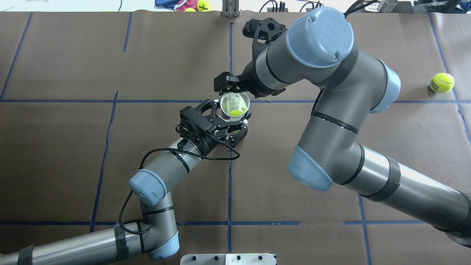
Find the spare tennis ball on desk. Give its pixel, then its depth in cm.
(202, 5), 112.2 cm
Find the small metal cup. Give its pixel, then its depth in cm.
(385, 6), 107.8 cm
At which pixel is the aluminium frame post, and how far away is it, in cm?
(230, 9), 99.2 cm
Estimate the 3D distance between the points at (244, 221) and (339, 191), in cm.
30.4
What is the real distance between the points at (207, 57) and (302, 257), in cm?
73.3
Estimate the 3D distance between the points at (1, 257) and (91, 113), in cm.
49.7
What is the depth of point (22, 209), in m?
0.76
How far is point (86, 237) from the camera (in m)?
0.55
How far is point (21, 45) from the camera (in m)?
0.98
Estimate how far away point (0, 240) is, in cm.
73.3
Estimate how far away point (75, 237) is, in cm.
55.0
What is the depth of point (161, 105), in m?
0.89
